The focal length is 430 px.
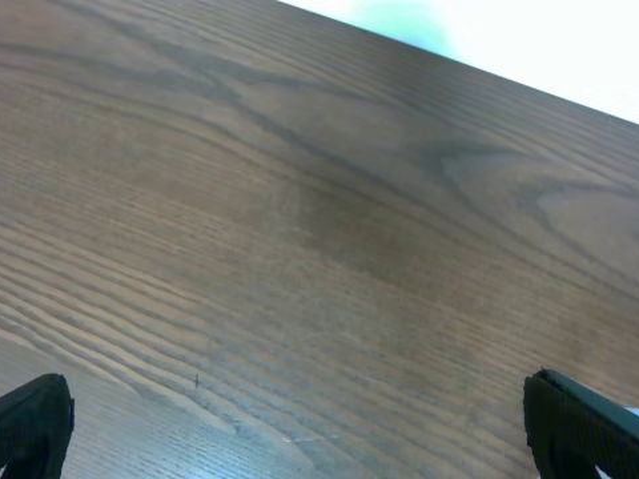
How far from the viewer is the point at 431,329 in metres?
0.328

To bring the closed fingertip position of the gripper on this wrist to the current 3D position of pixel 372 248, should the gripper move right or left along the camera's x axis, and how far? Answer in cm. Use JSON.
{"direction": "right", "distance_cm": 4.3}

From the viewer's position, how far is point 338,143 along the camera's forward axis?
0.366 m

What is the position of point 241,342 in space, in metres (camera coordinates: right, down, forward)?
(-0.058, 0.077, 0.321)

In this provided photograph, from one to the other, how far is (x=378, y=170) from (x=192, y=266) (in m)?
0.169

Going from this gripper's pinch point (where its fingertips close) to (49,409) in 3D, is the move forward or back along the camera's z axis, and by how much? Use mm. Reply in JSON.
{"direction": "back", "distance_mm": 17}

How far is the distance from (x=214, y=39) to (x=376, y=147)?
0.582ft

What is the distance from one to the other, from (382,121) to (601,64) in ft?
0.690

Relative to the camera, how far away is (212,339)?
12.63 inches

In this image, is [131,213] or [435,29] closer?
[131,213]

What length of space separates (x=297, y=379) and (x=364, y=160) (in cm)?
18.3

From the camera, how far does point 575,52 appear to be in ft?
1.291

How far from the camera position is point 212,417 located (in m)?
0.307

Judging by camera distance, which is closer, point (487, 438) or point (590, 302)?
point (487, 438)

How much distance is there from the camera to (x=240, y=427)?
1.004 feet

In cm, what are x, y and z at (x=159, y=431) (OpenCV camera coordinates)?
(-11.4, 13.6, 30.3)

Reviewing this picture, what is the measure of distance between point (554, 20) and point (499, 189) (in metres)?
0.181

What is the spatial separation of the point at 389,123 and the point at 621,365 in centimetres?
26.2

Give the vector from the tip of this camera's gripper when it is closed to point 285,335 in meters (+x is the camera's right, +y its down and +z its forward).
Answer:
(-0.024, 0.038, 0.228)

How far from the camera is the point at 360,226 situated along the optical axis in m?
0.347

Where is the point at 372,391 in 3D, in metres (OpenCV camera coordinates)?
(0.038, 0.111, 0.315)

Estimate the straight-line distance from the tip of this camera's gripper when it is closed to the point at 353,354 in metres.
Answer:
0.234

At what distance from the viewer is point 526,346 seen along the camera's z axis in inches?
12.87

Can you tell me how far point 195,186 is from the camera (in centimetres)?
35.2

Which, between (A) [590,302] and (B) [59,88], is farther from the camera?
(B) [59,88]

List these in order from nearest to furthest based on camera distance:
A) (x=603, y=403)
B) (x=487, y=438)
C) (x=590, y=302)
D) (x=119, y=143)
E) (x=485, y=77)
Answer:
(x=603, y=403) < (x=487, y=438) < (x=590, y=302) < (x=119, y=143) < (x=485, y=77)

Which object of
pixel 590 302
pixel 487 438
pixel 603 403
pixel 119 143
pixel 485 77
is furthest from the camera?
pixel 485 77
